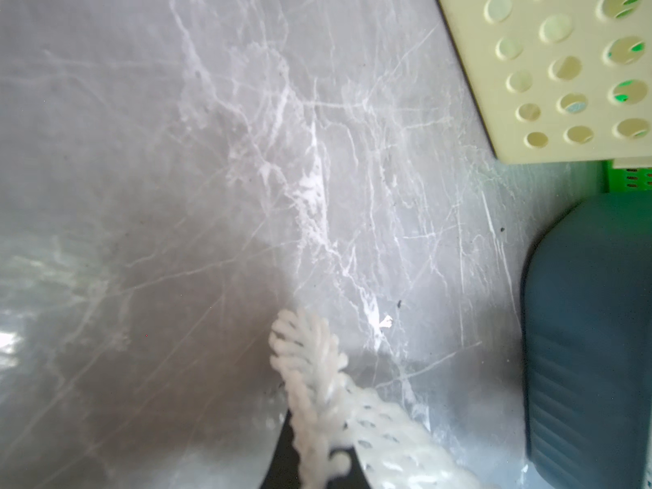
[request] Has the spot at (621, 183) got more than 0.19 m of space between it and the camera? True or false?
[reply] True
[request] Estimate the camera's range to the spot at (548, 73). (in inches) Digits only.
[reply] 4
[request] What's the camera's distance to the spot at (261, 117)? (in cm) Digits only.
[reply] 9
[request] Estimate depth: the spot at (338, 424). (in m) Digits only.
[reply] 0.07
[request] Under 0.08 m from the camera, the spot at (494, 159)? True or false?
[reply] False
